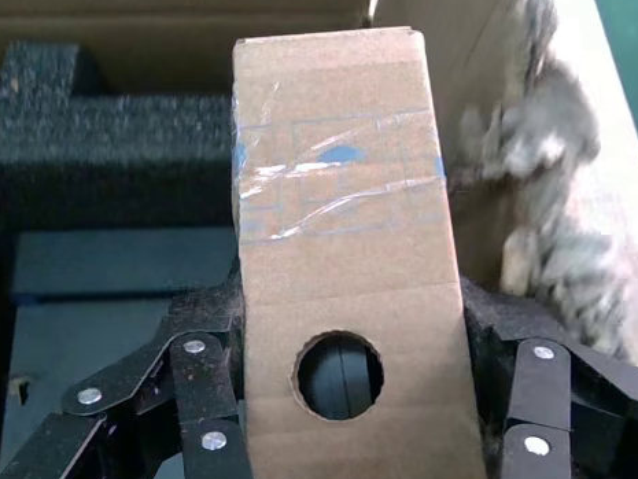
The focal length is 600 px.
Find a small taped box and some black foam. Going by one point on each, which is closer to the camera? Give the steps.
Small taped box: at (345, 286), depth ≈ 13.6 cm
Black foam: at (45, 161), depth ≈ 29.2 cm
Compare the depths: 13.6 < 29.2
Answer: small taped box
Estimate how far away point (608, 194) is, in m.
0.934
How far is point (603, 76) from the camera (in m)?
1.001
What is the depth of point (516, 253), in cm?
14.0
